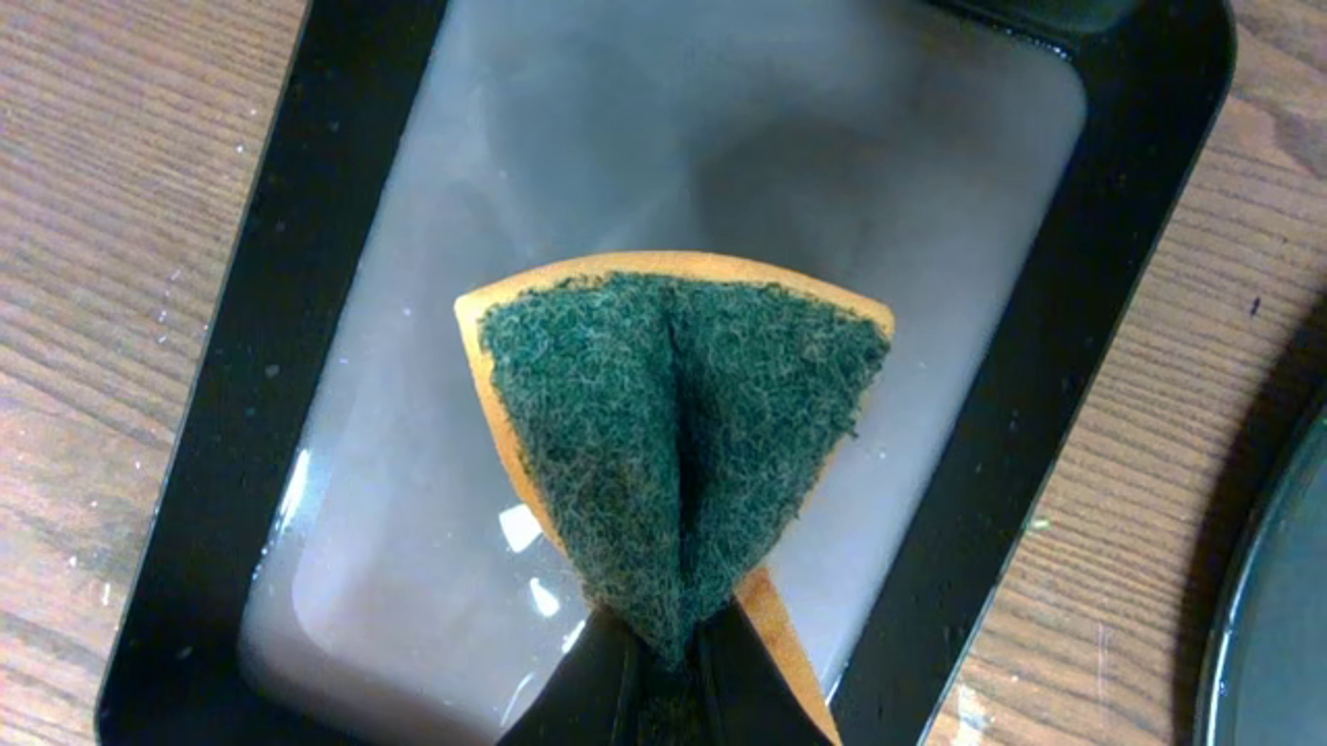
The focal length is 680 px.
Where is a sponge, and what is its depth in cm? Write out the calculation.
Pixel: (674, 365)
Edge pixels: (477, 386), (805, 497)
Apparent size = √((805 - 477)² + (497 - 386)²) = 346 px
Real size ≈ 4.7 cm
Distance from the camera = focal length · real size / apparent size = 680 · 4.7 / 346 = 9.2 cm
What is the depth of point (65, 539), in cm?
20.5
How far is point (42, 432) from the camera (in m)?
0.201
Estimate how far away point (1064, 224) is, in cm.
16.8
